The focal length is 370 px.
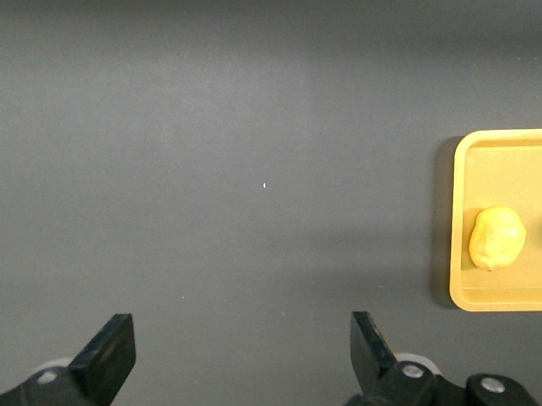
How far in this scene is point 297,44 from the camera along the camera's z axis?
52.2 centimetres

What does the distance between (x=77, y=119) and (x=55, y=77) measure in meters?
0.068

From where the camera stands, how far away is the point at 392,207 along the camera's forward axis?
0.551 metres

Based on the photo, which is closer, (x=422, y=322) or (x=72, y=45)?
(x=72, y=45)

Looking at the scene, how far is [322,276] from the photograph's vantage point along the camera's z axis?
568 mm

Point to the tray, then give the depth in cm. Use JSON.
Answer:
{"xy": [502, 159], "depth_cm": 53.6}

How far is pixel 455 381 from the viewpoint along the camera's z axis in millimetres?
586

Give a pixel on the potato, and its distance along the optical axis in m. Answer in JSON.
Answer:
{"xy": [495, 238], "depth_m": 0.507}

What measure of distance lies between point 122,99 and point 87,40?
0.098 meters

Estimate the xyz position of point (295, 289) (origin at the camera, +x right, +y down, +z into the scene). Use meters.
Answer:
(0.038, 0.134, 0.572)

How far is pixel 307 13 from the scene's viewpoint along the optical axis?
516 mm

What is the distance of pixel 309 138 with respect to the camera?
0.539 meters

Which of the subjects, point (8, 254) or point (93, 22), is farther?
point (8, 254)

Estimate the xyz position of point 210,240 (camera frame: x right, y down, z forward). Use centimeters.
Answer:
(-9.2, 5.7, 56.4)

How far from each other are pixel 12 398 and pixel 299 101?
1.600 ft

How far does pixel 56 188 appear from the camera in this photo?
1.833 ft

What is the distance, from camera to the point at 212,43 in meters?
0.524

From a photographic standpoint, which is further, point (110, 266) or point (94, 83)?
point (110, 266)

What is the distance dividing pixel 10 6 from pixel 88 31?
0.117 meters
